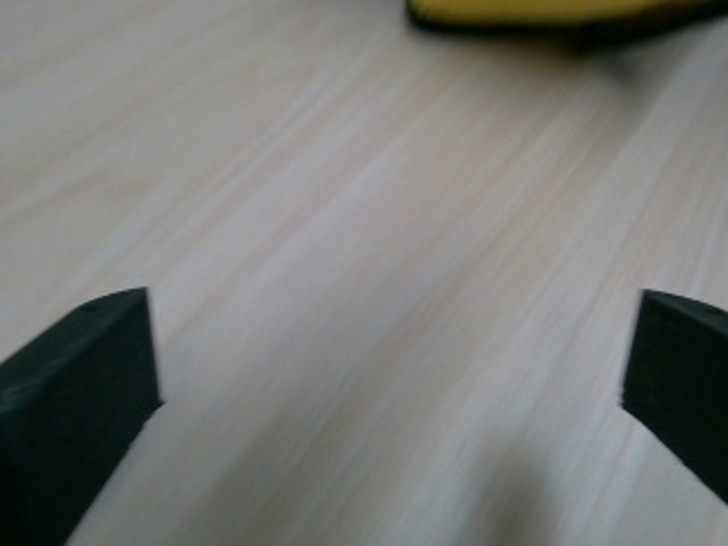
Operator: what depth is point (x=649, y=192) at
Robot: 171 mm
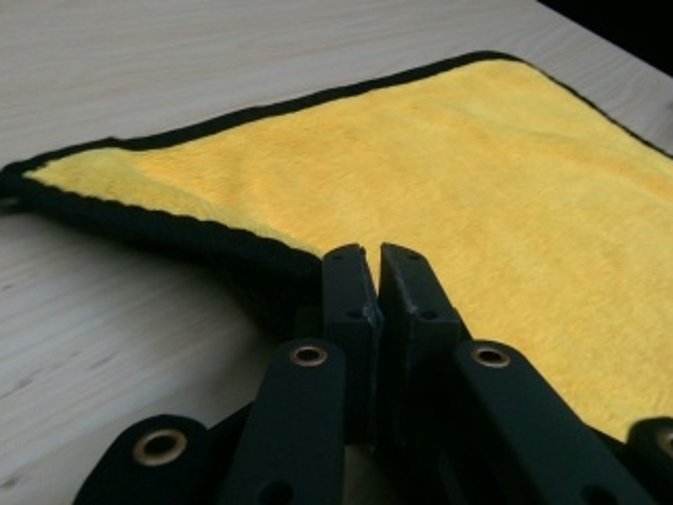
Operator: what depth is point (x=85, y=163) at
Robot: 174 mm
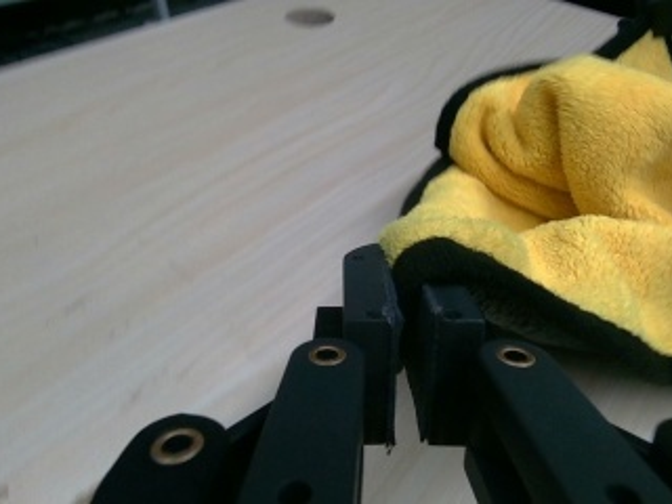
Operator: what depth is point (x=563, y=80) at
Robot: 174 mm
